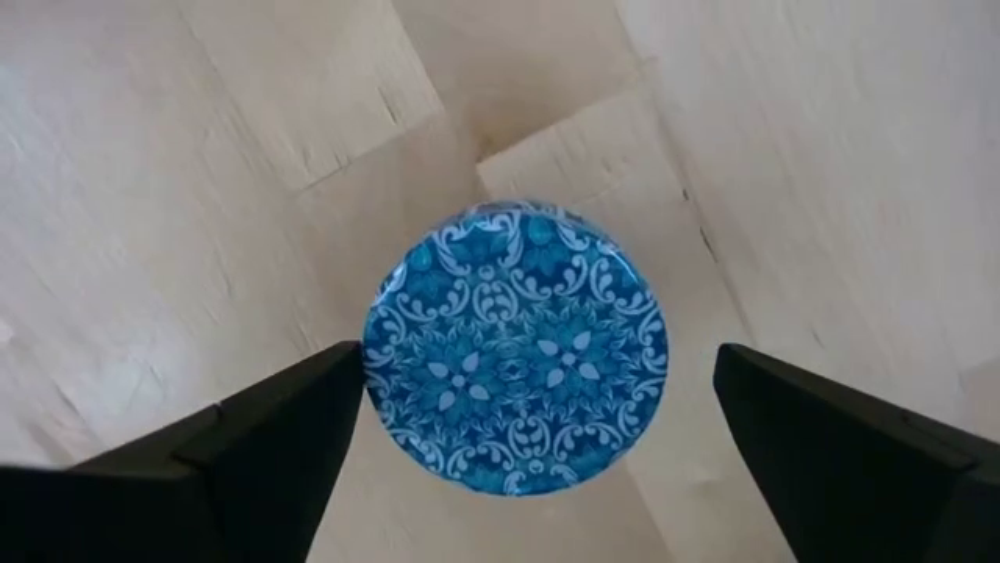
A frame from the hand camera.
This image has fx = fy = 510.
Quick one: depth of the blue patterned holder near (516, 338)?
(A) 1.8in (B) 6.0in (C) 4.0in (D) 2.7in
C
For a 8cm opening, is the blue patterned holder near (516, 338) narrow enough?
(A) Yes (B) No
A
